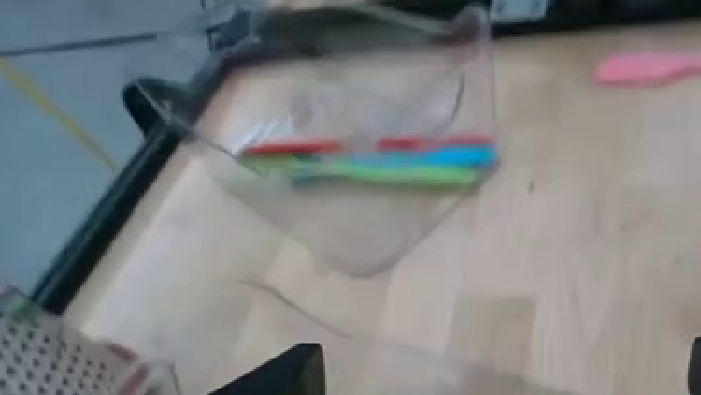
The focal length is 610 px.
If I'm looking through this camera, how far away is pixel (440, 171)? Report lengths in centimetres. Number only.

42.6

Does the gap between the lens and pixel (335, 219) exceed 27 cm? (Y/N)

Y.

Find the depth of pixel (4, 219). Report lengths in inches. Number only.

96.8

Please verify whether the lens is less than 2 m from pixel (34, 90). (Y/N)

N.

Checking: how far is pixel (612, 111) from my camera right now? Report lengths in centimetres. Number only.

42.6

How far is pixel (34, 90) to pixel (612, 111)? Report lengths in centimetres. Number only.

327.1

